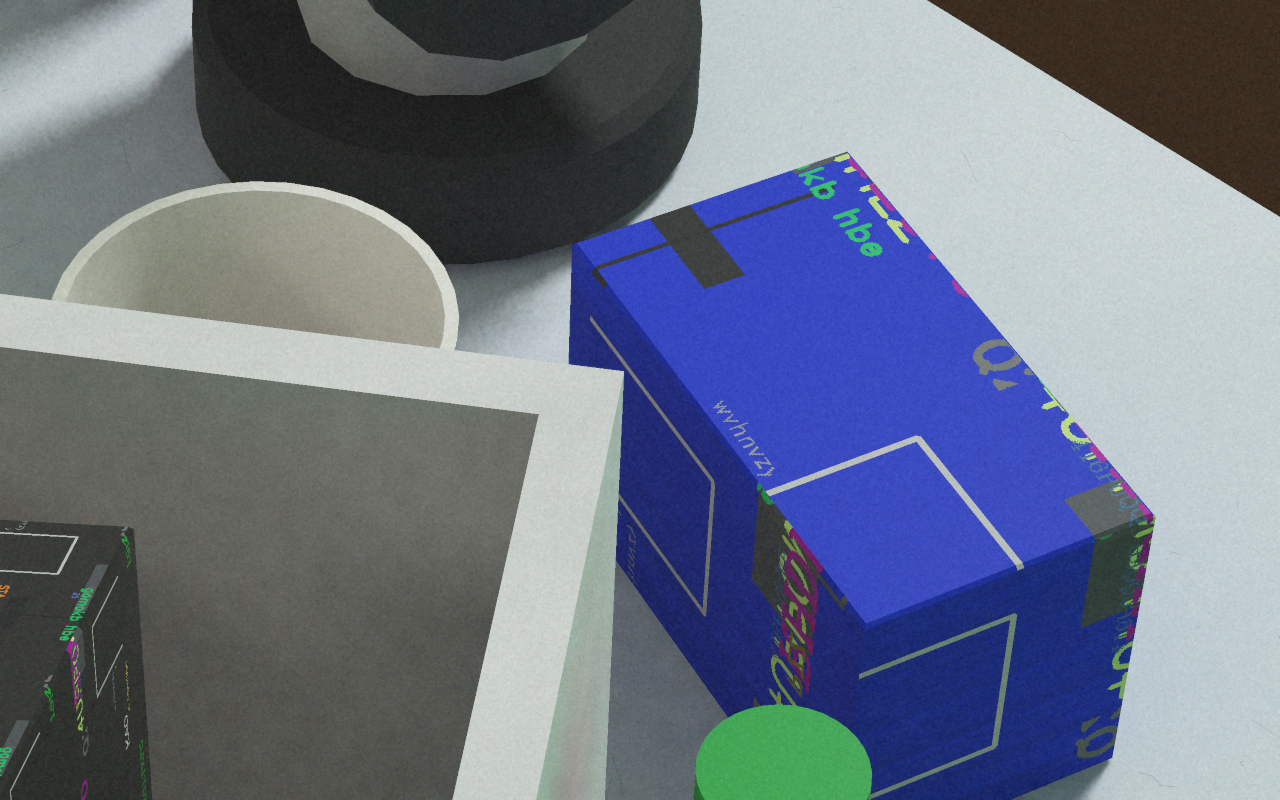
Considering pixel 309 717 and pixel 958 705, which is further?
pixel 958 705

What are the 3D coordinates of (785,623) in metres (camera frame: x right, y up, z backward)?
(0.031, -0.047, -0.864)

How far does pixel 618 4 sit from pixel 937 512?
7.49 inches

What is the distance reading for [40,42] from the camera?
3.502ft

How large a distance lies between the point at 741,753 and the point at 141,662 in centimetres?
10.8

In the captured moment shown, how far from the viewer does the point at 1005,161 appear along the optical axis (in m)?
1.048

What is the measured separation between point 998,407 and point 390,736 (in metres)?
0.155

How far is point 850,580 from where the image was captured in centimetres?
83.6

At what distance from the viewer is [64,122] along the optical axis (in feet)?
3.431

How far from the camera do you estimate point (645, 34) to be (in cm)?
102.4

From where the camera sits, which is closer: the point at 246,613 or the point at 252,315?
the point at 246,613

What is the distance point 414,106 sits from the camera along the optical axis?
3.286ft

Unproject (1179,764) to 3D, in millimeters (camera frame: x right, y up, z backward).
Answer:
(119, -81, -908)

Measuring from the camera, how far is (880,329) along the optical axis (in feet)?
2.914

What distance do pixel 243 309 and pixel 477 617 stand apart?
166 millimetres

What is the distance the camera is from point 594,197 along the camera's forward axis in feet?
3.310

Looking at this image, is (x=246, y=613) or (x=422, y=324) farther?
(x=422, y=324)

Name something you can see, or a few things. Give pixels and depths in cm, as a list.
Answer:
- box [860,488]: 85.4 cm
